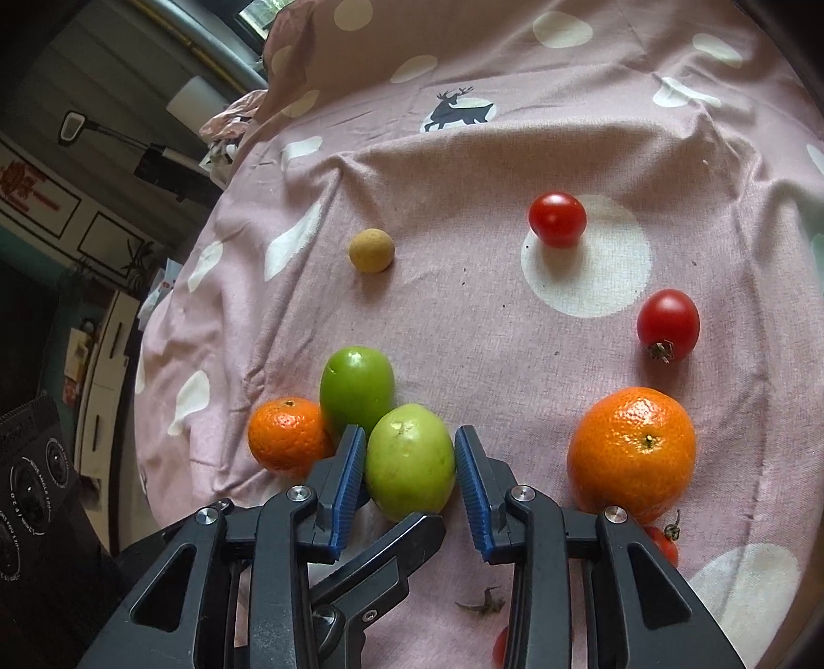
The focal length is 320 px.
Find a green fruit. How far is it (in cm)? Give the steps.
Pixel: (359, 377)
Edges: (320, 400), (394, 384)
Apparent span = √((394 − 320)² + (400 − 384)²) = 76 px
Physical span ≈ 3.4 cm
Depth = focal length × physical span / apparent span = 320 × 3.4 / 76 = 14.3 cm
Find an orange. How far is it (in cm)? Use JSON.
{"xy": [631, 456], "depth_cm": 6.8}
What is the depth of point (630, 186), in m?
0.118
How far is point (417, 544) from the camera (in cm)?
8.5
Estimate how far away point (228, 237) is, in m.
0.303
